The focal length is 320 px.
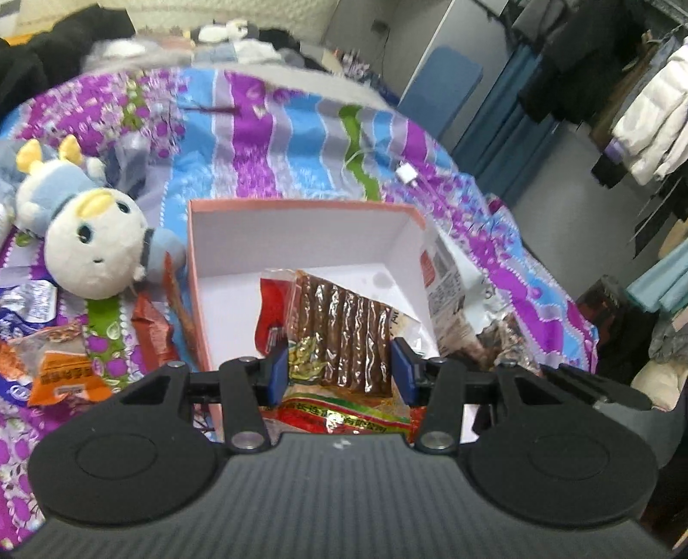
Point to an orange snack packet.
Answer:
[60, 370]

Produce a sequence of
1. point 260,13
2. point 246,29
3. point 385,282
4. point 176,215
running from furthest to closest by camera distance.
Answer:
point 260,13 → point 246,29 → point 385,282 → point 176,215

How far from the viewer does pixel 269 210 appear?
0.353 m

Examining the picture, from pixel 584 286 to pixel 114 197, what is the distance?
2.401 metres

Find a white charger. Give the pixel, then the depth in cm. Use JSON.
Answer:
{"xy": [406, 174], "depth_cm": 75.3}

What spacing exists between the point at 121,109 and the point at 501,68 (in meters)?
2.324

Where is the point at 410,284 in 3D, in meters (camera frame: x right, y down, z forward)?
(0.100, 0.021, 0.470)

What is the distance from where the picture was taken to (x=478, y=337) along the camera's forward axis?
18.9 centimetres

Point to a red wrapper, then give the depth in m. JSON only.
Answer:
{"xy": [271, 310], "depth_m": 0.153}

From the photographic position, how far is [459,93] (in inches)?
54.78

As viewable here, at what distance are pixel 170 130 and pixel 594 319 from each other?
179.2cm

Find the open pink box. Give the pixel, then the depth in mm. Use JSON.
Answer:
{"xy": [301, 207], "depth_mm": 370}

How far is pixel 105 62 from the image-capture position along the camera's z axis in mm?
503

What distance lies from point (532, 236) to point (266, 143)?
212.4 cm

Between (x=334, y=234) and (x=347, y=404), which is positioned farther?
(x=334, y=234)

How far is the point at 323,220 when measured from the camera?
0.399 m

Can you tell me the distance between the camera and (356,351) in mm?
145

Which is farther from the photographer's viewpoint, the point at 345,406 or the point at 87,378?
the point at 87,378

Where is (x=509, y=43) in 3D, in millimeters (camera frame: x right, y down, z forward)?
(1134, -1548, 1560)

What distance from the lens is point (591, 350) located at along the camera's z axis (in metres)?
0.588

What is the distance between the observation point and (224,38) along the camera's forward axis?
1013 mm
